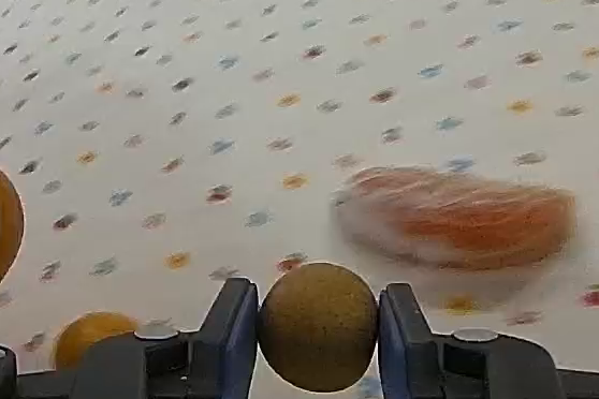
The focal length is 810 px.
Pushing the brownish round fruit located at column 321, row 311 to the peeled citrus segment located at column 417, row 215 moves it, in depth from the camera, farther
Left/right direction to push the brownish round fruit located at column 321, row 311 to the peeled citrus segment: right.
